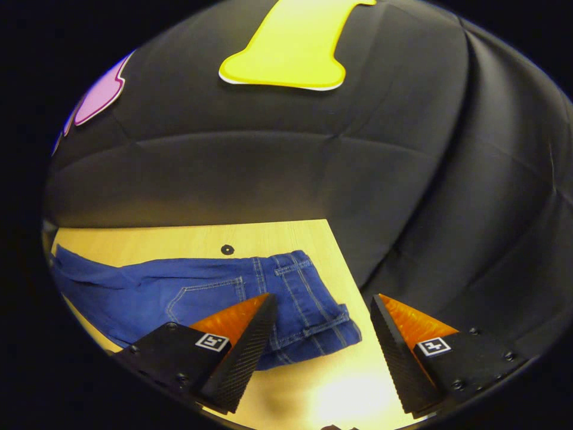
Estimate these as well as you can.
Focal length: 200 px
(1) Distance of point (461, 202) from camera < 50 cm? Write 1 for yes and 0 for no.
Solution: 1
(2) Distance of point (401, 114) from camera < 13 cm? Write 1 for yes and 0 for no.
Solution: 0
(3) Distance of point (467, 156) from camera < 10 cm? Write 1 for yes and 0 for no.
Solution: 0
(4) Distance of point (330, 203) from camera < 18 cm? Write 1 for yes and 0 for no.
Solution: 0
